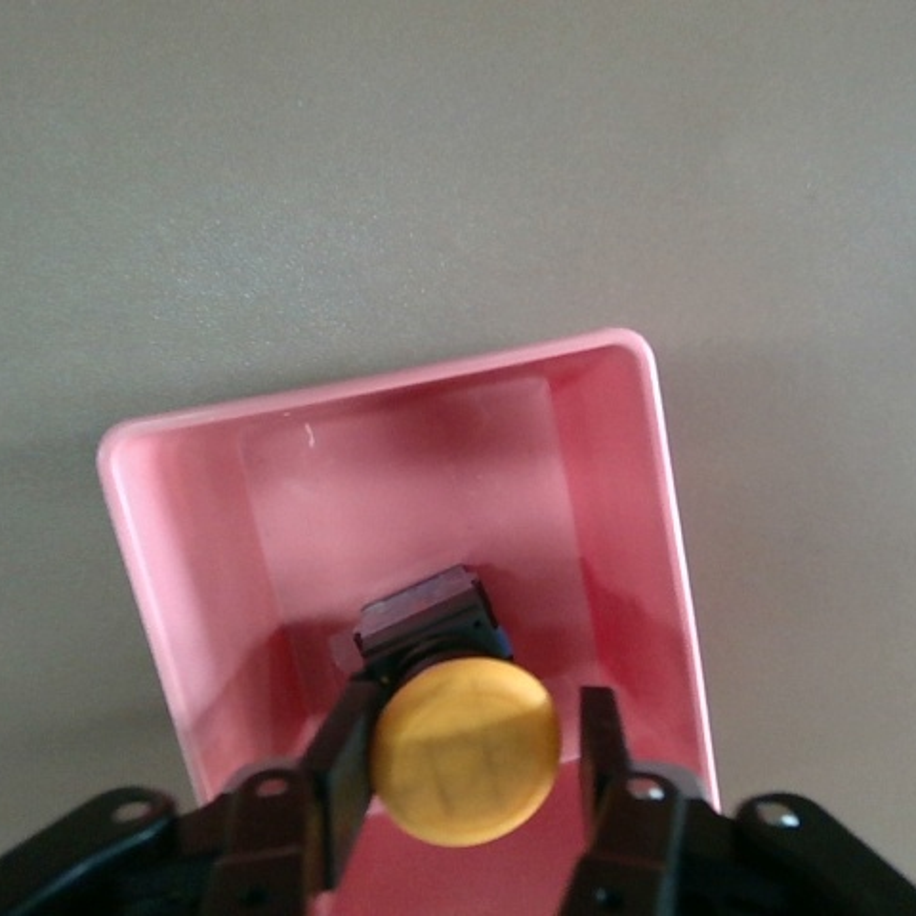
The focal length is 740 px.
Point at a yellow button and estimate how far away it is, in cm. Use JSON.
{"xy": [462, 754], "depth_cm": 14.6}
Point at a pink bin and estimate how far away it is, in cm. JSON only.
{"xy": [271, 514], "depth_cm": 21.1}
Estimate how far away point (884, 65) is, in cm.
22.6
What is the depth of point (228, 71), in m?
0.19
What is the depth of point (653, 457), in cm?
16.1
